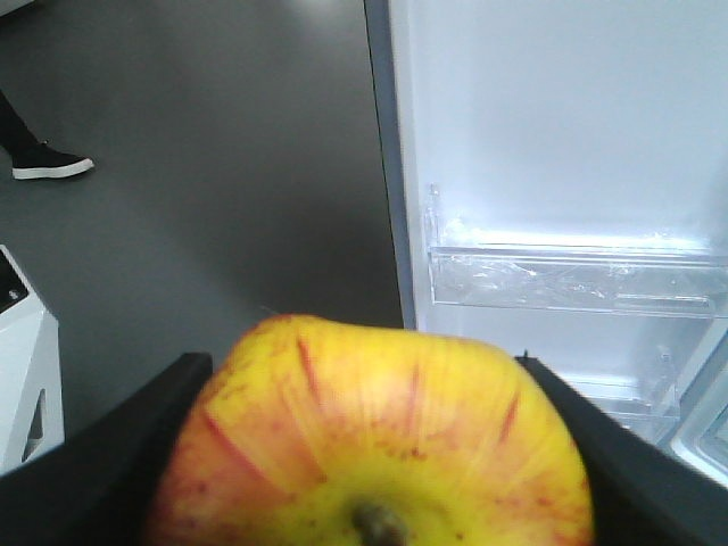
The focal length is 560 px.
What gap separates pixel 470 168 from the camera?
1.610ft

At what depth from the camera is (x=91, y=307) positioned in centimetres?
147.5

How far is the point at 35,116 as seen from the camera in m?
2.137

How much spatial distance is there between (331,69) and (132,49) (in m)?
0.929

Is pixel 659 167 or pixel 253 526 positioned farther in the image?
pixel 659 167

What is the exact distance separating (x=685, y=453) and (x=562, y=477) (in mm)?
1008

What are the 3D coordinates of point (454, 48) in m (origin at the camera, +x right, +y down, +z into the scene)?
(0.064, -0.148, 0.405)

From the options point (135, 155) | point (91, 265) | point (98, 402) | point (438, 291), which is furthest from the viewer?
point (135, 155)

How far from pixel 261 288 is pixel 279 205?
308mm

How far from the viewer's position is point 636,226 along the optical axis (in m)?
0.519

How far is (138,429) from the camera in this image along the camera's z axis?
0.269ft

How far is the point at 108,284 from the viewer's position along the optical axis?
1523 mm

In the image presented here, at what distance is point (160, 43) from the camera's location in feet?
7.910

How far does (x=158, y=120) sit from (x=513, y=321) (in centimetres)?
173.5

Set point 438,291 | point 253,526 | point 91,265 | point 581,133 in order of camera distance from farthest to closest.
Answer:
point 91,265 > point 438,291 > point 581,133 > point 253,526

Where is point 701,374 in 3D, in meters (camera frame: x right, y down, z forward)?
(0.381, 0.137, 0.642)

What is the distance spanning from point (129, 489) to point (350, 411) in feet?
0.098

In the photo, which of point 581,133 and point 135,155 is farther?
point 135,155

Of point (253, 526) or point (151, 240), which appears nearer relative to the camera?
point (253, 526)

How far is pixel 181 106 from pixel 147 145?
0.749ft

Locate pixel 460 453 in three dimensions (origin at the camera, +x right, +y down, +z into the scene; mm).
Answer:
(13, 27, 78)

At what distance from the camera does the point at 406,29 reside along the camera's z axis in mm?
372

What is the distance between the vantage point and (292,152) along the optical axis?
1.804 metres
